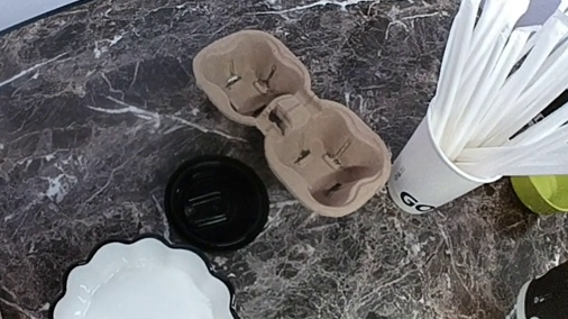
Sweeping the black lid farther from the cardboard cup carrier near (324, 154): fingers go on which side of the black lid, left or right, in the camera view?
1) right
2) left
1
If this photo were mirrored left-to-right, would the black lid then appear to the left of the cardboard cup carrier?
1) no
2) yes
1
